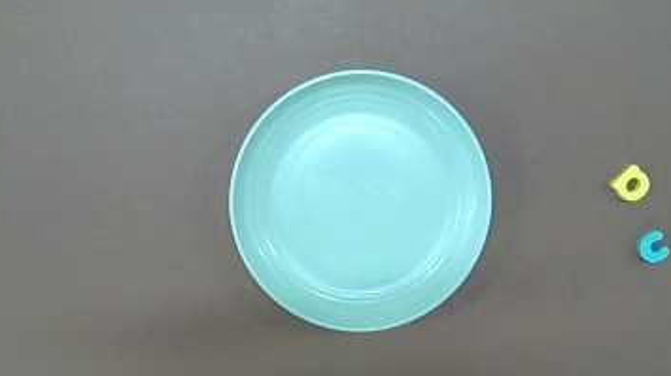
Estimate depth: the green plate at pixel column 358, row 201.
roughly 57.1 centimeters

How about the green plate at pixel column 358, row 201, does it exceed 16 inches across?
nope

